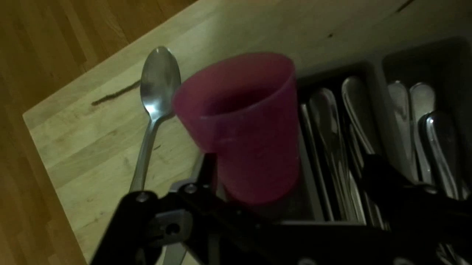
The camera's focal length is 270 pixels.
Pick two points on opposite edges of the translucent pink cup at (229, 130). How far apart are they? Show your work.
Physical span ≈ 6.3 cm
Edges: (189, 133), (297, 126)
Span in the image = √((297 − 189)² + (133 − 126)²) = 108 px
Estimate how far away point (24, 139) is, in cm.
141.5
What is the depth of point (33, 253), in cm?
134.7
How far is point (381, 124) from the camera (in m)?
0.20
